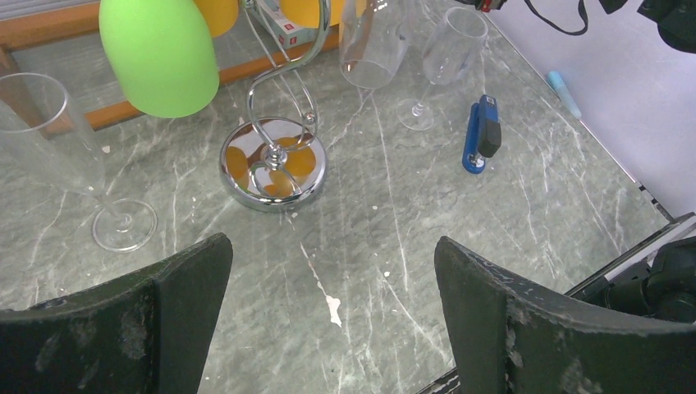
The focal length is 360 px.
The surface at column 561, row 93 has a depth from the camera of 0.714 metres.
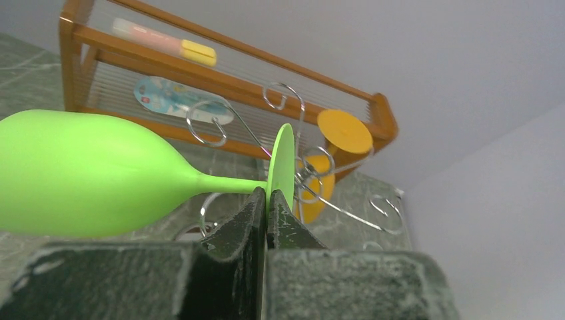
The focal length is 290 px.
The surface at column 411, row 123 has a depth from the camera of 0.728 metres.
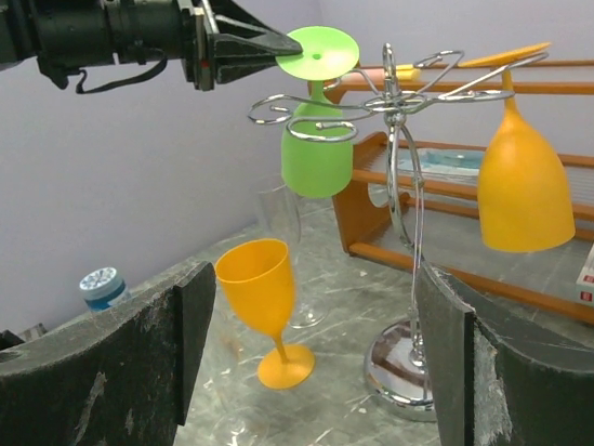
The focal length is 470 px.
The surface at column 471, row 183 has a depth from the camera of 0.589 metres.
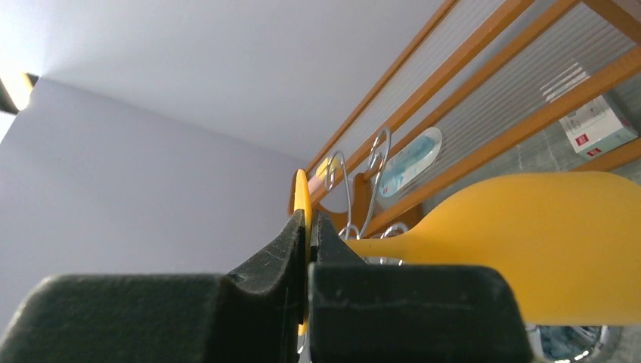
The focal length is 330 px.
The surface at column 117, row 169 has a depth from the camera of 0.757 metres.
